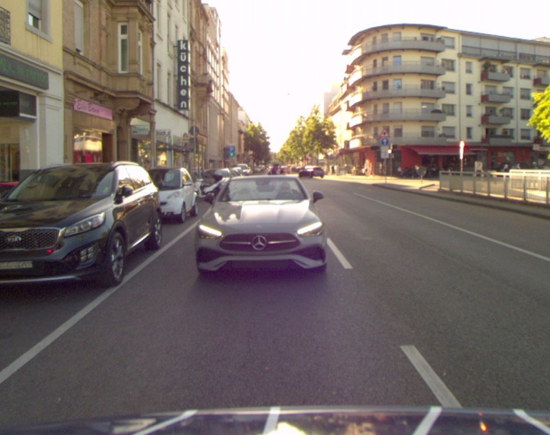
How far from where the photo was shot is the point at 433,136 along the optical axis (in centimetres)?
5587

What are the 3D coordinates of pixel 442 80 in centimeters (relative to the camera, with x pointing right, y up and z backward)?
(2078, 1691, -5719)

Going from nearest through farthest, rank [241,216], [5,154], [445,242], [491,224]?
[241,216] → [445,242] → [491,224] → [5,154]

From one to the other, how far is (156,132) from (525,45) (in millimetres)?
57769

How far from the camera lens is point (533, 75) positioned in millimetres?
63974

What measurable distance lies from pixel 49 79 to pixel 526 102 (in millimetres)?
65646

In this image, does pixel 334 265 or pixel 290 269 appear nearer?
pixel 290 269

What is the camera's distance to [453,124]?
58514 millimetres

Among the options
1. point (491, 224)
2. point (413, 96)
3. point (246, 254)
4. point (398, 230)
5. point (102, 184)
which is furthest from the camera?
point (413, 96)

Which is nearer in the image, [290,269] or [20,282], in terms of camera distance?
[20,282]

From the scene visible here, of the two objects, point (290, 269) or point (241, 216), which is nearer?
point (290, 269)

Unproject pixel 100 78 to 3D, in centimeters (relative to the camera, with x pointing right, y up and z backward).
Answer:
(-674, 539, -1795)

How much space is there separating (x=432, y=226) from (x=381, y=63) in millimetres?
48801

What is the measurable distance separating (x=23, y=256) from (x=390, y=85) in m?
55.7

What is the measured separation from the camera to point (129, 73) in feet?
63.7

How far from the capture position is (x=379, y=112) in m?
57.4

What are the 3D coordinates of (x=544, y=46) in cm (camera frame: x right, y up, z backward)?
(3761, 2385, -6400)

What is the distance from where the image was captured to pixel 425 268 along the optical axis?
756 cm

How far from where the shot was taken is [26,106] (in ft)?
44.4

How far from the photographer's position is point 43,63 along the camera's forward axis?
13493 millimetres

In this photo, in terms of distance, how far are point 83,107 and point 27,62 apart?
3863mm

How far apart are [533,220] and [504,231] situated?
10.1 ft

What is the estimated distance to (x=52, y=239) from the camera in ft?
18.0
